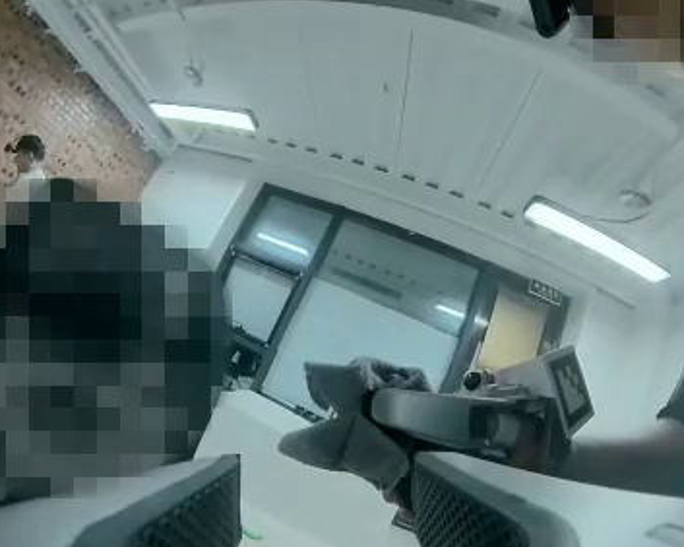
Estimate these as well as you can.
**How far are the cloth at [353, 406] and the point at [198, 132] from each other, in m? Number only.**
4.07

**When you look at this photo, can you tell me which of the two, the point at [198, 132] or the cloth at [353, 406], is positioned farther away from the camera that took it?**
point at [198, 132]

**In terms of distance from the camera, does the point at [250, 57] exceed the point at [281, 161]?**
no

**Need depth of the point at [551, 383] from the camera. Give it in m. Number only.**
0.17

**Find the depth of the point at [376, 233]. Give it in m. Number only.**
3.23

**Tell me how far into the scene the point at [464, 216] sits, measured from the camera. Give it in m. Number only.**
2.73

